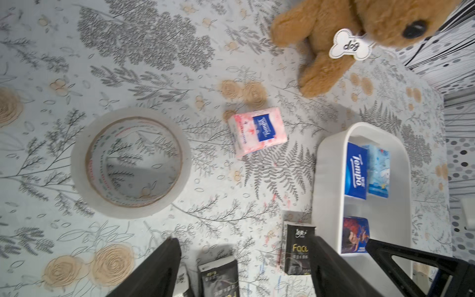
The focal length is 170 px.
If the pink packet near (258, 129) were pushed straight toward the tape roll, which way would it move from the camera's view, right or left?
Left.
If a tool must reach the tape roll from the side facing the pink packet near (258, 129), is that left or right, from the camera's view?
Right.
